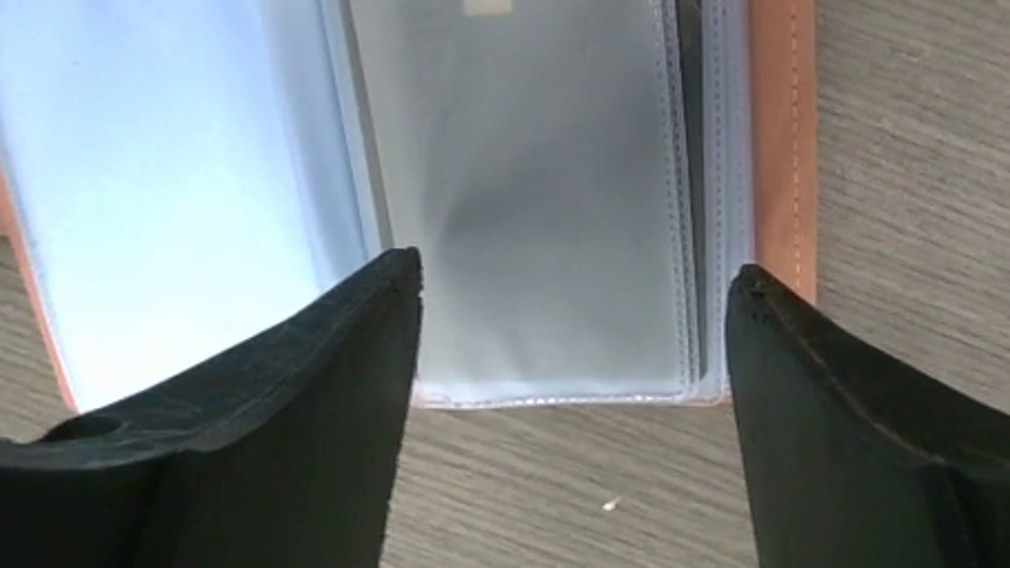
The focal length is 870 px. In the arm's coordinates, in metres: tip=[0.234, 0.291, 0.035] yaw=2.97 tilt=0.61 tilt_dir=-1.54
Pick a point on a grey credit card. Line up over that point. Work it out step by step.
Grey credit card: pixel (518, 156)
Where the gripper would land: (576, 261)
Gap right in the picture: about -0.010 m
Gap up in the picture: about 0.019 m
Picture right, in the arm's axes = (cos(yaw), sin(yaw)) = (cos(2.97), sin(2.97)) = (-0.985, 0.171)
Picture up, in the arm's axes = (-sin(yaw), cos(yaw)) = (-0.171, -0.985)
Move = gap right * picture right + gap up * picture up = -0.010 * (-0.985, 0.171) + 0.019 * (-0.171, -0.985) = (0.007, -0.020) m
New position = tip + move = (0.234, 0.291) + (0.007, -0.020) = (0.241, 0.271) m
Distance to move = sqrt(0.007^2 + (-0.020)^2) = 0.021 m
Lined up to begin with (within 0.02 m)? 0.021 >= 0.02, so no
